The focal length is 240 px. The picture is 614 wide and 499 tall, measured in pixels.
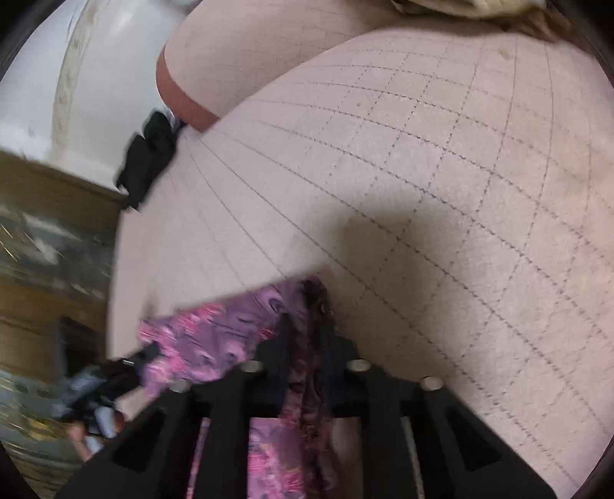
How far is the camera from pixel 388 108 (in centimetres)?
13.8

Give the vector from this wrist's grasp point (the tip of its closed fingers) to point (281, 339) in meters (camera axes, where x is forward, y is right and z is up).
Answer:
(-0.033, -0.012, 0.001)

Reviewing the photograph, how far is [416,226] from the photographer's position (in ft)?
0.363

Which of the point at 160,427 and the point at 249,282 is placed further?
the point at 249,282

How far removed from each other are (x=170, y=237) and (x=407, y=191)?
31.5cm

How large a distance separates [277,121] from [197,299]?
0.199 m

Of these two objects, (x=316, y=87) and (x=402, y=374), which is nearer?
(x=402, y=374)

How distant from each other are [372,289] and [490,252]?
0.063 metres

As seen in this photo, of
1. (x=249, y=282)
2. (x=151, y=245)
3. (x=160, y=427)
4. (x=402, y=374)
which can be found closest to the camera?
(x=160, y=427)

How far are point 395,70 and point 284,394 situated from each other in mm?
231

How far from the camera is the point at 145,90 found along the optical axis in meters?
0.476

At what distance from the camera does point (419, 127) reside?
0.395 feet

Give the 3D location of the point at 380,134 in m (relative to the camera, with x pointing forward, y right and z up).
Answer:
(0.137, 0.050, 0.082)

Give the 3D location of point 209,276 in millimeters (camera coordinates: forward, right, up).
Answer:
(210, -92, -18)

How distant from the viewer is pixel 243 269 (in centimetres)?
18.1

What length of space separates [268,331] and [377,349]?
6.2 cm

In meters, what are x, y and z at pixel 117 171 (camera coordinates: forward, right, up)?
(0.810, -0.910, 0.415)

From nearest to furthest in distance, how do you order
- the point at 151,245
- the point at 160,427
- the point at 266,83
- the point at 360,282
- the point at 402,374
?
the point at 160,427 → the point at 402,374 → the point at 360,282 → the point at 266,83 → the point at 151,245

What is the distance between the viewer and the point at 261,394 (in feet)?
0.225

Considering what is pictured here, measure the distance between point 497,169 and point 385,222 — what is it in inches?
2.85

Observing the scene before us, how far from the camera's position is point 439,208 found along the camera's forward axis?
105mm

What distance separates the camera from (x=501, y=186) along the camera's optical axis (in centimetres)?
8.5

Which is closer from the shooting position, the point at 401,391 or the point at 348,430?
the point at 401,391

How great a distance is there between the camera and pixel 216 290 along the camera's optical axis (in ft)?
0.648

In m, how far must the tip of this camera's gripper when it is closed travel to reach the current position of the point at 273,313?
0.021

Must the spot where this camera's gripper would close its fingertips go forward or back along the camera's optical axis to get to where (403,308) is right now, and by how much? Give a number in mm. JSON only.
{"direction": "back", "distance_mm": 24}

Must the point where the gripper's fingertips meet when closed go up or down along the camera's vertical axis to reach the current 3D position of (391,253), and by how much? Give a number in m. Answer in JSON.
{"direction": "up", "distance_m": 0.038}
